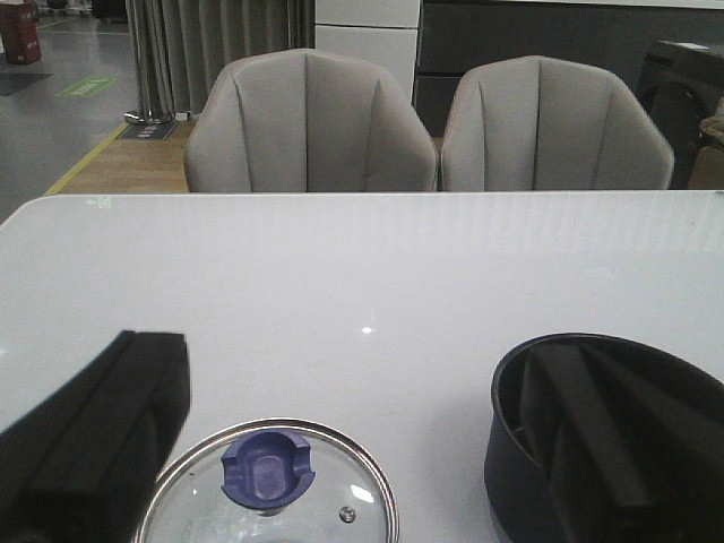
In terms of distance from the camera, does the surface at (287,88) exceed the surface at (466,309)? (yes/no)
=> Yes
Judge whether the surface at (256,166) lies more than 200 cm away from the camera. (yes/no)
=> No
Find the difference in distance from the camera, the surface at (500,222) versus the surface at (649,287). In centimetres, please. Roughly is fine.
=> 15
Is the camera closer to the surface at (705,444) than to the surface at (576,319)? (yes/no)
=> Yes
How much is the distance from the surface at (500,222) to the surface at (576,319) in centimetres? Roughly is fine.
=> 25
